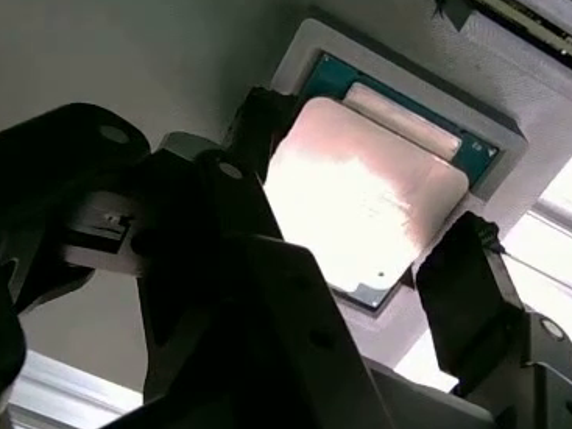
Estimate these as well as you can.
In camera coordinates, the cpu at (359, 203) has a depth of 143mm.
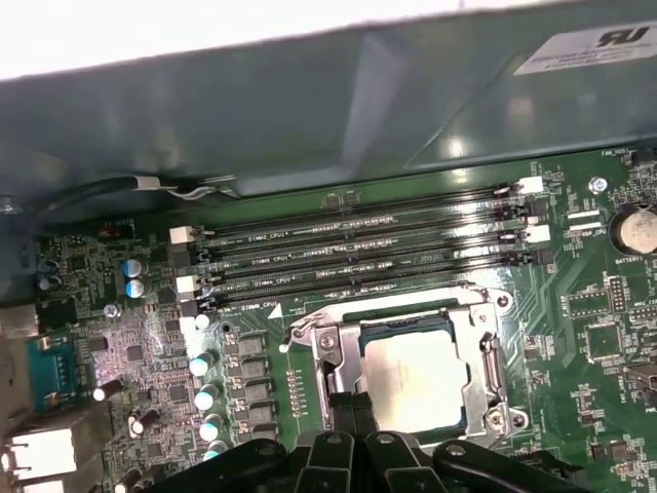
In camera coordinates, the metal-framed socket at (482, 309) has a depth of 181mm.
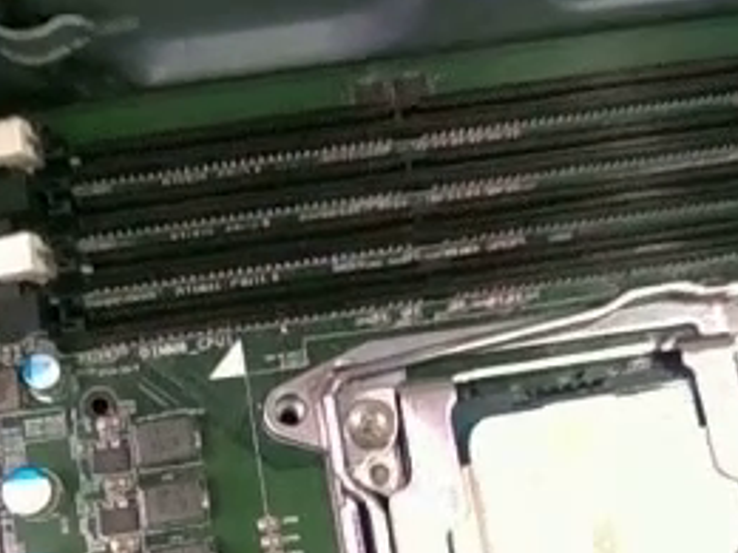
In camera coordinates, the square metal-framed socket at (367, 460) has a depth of 188mm.
